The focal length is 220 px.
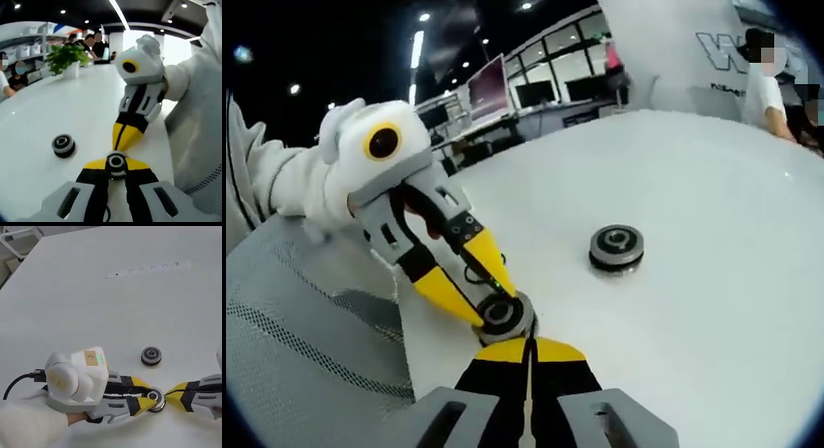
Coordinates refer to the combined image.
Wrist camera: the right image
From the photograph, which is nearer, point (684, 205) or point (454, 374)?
point (454, 374)

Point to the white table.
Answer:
(728, 280)

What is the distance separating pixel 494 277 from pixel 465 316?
3.0 centimetres

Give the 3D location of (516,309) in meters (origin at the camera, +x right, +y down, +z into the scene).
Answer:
(-0.006, 0.052, 0.124)

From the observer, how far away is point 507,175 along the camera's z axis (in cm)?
42.4

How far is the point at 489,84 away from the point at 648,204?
0.749m

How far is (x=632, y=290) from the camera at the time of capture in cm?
12.9

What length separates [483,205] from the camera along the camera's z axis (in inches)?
13.13

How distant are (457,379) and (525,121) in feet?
8.090

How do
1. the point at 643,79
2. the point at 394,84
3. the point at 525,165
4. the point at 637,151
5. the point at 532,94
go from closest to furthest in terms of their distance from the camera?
the point at 637,151 < the point at 525,165 < the point at 643,79 < the point at 532,94 < the point at 394,84

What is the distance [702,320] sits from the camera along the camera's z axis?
8.8cm

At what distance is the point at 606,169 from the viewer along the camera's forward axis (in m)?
0.313

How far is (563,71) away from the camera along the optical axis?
2.923m

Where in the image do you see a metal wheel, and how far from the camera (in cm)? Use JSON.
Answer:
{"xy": [507, 318], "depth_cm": 11.9}

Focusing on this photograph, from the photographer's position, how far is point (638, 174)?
26.8cm

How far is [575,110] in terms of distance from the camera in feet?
6.408

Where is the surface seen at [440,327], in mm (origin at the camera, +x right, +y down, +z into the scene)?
(-69, 85, 152)

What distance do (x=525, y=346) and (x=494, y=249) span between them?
6.4 centimetres

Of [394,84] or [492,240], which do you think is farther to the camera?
[394,84]
